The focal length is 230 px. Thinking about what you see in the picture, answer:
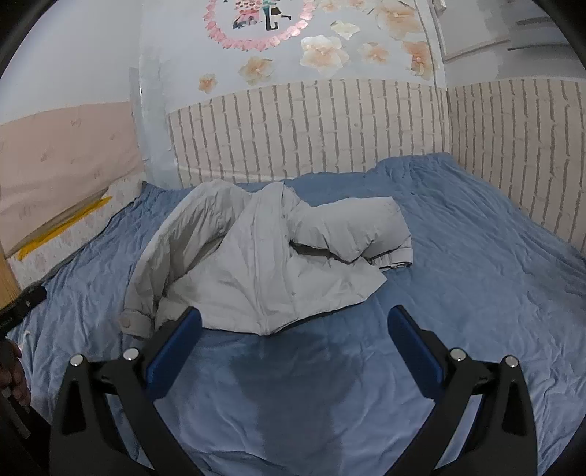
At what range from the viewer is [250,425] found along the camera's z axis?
0.230 metres

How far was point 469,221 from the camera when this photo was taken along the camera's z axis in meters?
0.640

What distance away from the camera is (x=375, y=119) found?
1174mm

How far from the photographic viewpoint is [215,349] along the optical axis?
0.350 m

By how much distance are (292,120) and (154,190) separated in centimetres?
97.1

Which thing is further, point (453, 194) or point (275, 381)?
point (453, 194)

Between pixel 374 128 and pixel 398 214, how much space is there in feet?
3.384

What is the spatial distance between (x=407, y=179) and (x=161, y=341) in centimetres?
120.1

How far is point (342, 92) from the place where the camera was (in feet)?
3.562

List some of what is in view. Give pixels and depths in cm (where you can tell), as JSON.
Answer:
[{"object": "jacket", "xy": [264, 264]}, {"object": "bedspread", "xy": [476, 256], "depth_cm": 48.6}]

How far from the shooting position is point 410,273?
1.583ft

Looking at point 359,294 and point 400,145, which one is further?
point 400,145

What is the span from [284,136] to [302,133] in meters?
0.109

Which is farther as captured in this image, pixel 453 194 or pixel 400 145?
pixel 400 145

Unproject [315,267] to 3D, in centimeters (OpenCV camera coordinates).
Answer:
(3.5, 4.5, 40.6)

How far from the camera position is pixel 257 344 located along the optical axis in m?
0.357

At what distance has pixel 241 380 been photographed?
0.971 feet

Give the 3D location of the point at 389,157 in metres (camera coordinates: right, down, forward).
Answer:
(0.590, -0.529, 1.274)
